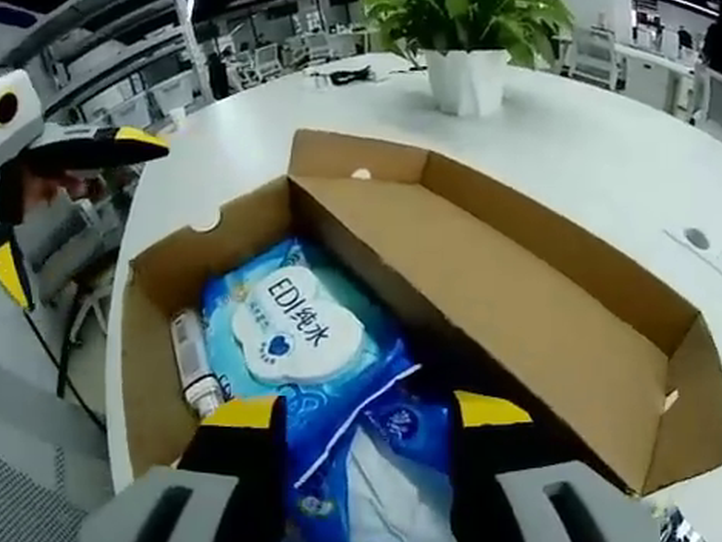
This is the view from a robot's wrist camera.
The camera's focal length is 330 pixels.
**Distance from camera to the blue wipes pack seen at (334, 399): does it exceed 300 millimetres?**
No

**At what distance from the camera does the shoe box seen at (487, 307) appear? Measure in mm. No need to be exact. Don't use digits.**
One hundred forty-two millimetres

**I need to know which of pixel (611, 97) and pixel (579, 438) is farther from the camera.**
Pixel (611, 97)

